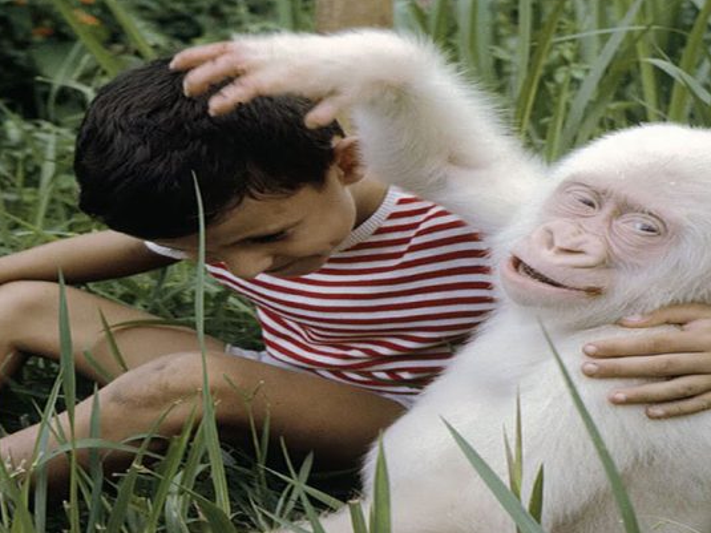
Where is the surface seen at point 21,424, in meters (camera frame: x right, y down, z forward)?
(-0.70, 0.33, 3.32)

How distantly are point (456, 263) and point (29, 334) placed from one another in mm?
883

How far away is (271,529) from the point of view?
2.83 metres

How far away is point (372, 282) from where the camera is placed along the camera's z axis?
311 cm

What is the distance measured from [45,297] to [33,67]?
2.40 metres

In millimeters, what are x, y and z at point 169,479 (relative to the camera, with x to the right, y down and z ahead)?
(-275, 315, 2353)

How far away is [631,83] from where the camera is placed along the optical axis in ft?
14.5

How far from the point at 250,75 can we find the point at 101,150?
0.52 m

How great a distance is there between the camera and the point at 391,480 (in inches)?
105

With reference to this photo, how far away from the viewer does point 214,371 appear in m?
2.87

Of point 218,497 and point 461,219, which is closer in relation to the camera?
point 218,497

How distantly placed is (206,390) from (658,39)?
238 cm

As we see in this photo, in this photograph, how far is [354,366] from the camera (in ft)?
10.3

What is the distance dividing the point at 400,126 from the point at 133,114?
48cm

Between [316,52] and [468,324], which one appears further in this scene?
[468,324]

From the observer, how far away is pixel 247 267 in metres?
2.87

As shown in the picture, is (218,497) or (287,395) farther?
(287,395)

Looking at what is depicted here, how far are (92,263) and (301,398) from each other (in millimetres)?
648

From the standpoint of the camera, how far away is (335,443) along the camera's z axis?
3.02 m

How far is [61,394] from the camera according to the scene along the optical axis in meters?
3.43

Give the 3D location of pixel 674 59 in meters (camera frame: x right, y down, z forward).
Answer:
(0.87, -0.57, 4.40)
